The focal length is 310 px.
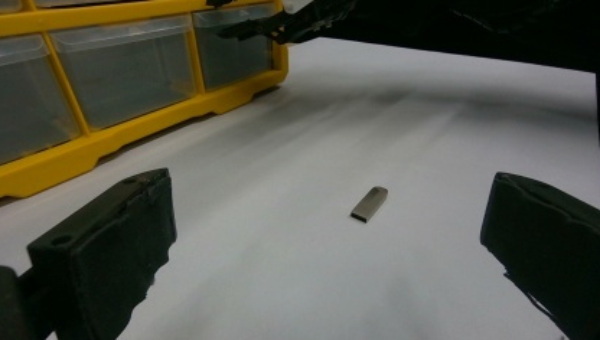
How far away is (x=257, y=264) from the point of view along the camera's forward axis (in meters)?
0.181

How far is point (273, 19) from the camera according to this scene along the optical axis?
0.293 m

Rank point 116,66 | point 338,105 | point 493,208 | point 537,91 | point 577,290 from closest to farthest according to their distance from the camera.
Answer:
point 577,290 → point 493,208 → point 116,66 → point 338,105 → point 537,91

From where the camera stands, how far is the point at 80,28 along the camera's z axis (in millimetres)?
233

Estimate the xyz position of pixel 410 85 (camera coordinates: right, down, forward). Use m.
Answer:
(0.154, -0.117, 0.436)

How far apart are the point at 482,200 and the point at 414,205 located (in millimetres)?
50

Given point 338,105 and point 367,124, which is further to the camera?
point 338,105

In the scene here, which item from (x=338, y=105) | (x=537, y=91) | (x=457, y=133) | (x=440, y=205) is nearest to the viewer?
(x=440, y=205)

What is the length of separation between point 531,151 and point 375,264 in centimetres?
20.7

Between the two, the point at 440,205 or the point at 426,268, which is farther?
the point at 440,205

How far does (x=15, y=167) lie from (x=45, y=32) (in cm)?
10.0

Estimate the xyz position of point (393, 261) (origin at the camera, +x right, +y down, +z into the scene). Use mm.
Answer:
(54, 53, 181)

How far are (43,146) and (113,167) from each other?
0.050 metres

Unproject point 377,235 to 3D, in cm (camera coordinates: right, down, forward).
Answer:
(4.9, 4.2, 19.8)

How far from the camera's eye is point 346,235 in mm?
199

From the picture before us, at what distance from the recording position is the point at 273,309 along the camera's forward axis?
157 millimetres

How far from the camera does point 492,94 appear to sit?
402 millimetres

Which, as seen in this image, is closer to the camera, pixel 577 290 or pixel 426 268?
pixel 577 290

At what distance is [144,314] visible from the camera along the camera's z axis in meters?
0.155

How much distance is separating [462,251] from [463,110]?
23.2 centimetres

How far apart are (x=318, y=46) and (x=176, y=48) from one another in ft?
1.292

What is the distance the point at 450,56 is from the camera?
563 mm

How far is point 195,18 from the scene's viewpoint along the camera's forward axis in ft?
0.986
